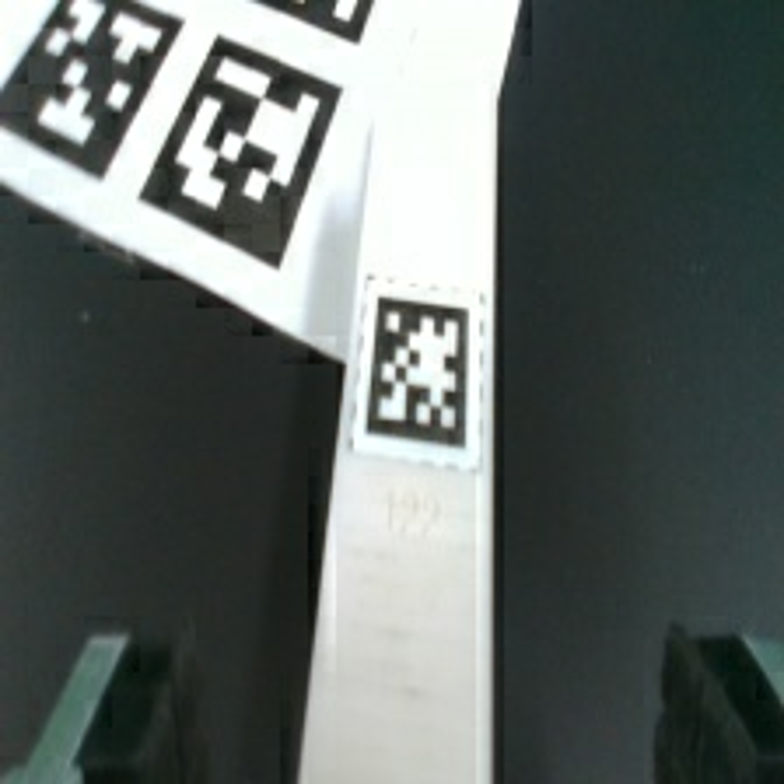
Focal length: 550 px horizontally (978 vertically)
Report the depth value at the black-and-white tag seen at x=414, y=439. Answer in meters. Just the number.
0.108
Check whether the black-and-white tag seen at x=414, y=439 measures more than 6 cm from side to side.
No.
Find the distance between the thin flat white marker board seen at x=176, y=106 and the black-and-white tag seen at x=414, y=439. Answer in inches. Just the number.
4.8
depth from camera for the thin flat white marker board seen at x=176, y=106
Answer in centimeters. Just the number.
18.4
